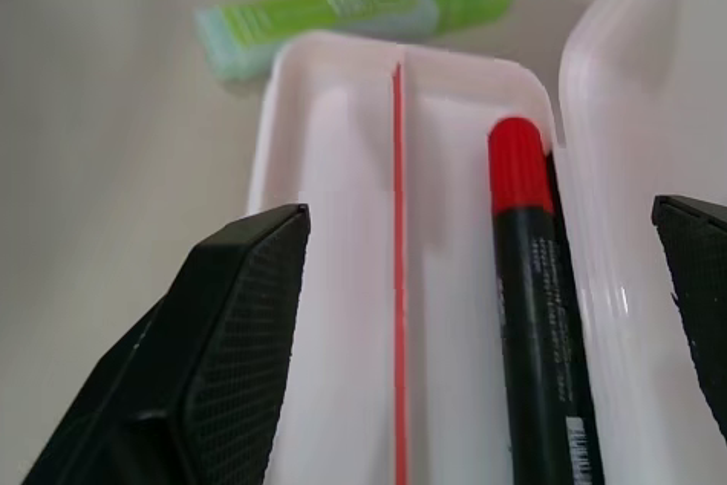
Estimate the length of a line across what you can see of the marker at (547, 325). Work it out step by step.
Physical size ~ 2.0 cm
Endpoints: (503, 330), (579, 323)
Apparent size = sqrt((579 - 503)**2 + (330 - 323)**2) = 76 px
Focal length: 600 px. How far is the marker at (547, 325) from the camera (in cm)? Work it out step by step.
Depth = focal length * physical size / apparent size = 600 * 2.0 / 76 = 15.8 cm
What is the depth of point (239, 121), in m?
0.181
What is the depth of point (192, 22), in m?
0.196
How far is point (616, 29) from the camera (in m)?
0.171
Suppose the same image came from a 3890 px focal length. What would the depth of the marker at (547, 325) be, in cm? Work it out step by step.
Depth = focal length * physical size / apparent size = 3890 * 2.0 / 76 = 102.4 cm
